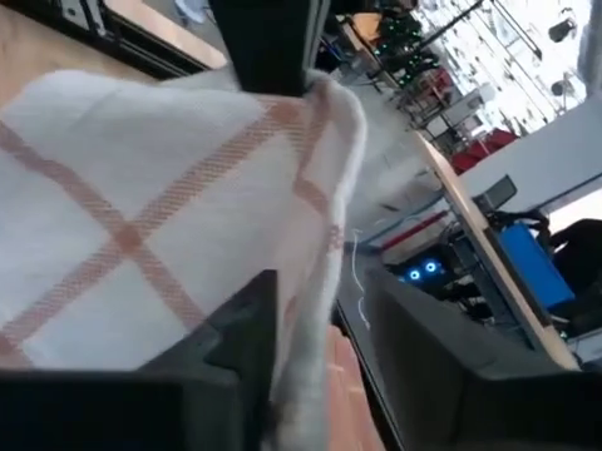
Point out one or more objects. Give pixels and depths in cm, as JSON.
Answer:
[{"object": "towel", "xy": [307, 315], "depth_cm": 10.0}]

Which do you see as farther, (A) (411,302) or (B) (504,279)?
(B) (504,279)

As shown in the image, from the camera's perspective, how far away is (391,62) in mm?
3488

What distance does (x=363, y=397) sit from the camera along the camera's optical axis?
51.4 centimetres

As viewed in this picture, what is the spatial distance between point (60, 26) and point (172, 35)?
226mm

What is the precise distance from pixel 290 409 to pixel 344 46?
3.426m

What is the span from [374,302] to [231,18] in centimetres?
8.7

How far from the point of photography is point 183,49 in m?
0.647

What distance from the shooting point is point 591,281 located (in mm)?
2807

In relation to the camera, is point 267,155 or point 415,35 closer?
point 267,155

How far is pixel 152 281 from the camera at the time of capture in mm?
130

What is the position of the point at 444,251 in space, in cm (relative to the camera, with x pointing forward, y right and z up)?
(296.3, 102.3, -18.3)

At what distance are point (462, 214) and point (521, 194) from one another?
3.232 m

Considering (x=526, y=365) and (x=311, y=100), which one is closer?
(x=526, y=365)

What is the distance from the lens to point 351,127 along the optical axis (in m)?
0.113

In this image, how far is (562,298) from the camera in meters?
2.435

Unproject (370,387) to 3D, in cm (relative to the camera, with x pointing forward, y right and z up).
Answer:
(54.2, 9.1, -21.4)

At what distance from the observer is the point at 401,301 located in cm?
8.6
